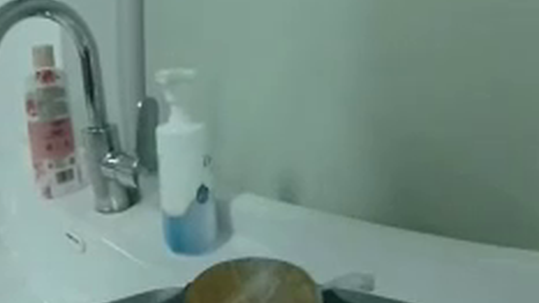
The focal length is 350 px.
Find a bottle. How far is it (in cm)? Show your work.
Pixel: (186, 170)
Opposite edges: (171, 68), (194, 254)
Span in pixels = sqrt((194 - 171)^2 + (254 - 68)^2) = 187 px
True span ≈ 16.2 cm
Depth = focal length * true span / span in pixels = 350 * 16.2 / 187 = 30.3 cm
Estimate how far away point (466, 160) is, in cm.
35.5
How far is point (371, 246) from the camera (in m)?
0.27
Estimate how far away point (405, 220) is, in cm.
40.4
